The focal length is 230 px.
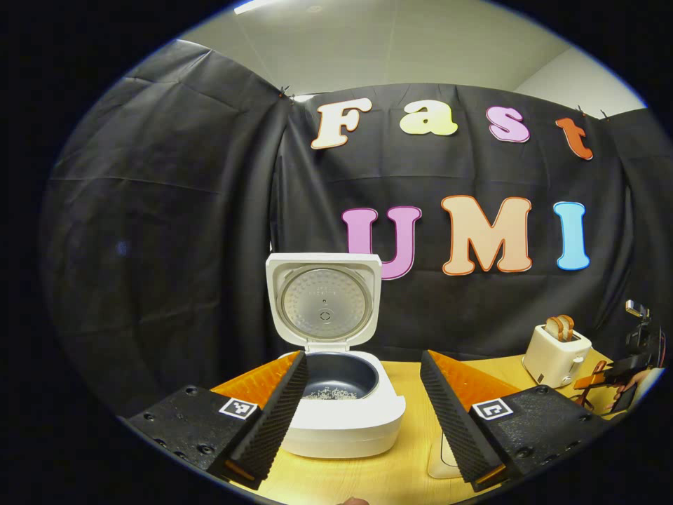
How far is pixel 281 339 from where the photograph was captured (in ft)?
2.97

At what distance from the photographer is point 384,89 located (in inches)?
29.93

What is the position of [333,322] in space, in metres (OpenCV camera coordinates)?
(-0.010, 0.180, 0.483)

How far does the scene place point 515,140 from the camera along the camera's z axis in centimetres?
53.0

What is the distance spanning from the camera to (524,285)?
0.55 m

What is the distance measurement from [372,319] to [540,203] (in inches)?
27.82

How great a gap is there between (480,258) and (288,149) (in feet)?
3.09

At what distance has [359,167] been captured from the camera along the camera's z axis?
813mm

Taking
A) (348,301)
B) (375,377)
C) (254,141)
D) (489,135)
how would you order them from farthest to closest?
(254,141)
(489,135)
(348,301)
(375,377)

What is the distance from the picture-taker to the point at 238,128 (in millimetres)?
660

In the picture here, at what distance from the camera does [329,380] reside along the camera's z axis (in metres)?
0.49

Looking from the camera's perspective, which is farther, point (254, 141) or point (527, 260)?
point (254, 141)

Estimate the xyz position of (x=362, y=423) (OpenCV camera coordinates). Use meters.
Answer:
(0.023, 0.262, 0.217)

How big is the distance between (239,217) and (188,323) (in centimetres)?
44.7

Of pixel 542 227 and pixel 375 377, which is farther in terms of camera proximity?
pixel 542 227

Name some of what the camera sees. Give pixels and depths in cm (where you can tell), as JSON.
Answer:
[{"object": "toaster", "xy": [555, 351]}, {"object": "rice cooker", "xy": [339, 407], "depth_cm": 26.0}]

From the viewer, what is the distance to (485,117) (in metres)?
0.57

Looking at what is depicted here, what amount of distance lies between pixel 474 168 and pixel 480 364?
29.29 inches
